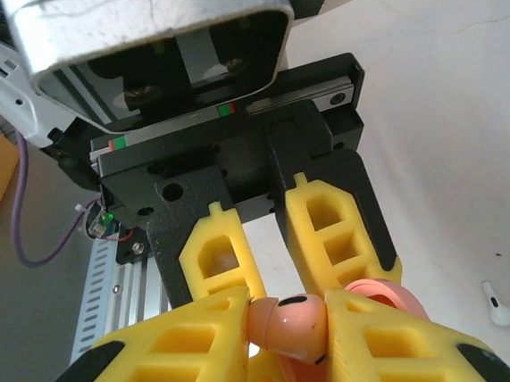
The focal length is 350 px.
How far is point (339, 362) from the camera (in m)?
0.065
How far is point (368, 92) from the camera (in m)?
0.436
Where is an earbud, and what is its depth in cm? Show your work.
Location: (288, 327)
Edges: (287, 298), (287, 356)
Apparent size = 356 − 298 = 58 px
Physical size ≈ 1.3 cm
Depth = focal length × physical size / apparent size = 350 × 1.3 / 58 = 7.8 cm
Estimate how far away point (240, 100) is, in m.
0.116
